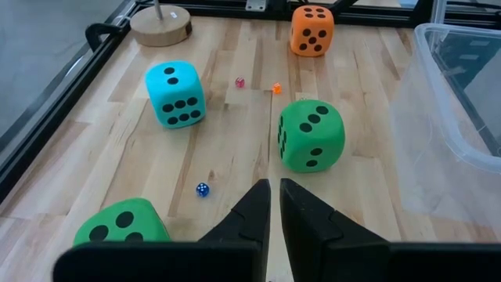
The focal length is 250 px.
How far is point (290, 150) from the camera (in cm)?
34.1
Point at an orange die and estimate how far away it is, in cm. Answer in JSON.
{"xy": [311, 30], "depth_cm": 51.7}
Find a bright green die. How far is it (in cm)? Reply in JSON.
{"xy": [127, 222], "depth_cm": 24.9}
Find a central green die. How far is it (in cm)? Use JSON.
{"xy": [310, 121], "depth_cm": 33.8}
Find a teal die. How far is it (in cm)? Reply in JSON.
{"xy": [173, 81], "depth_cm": 38.7}
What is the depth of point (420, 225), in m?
0.333
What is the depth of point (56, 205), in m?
0.342
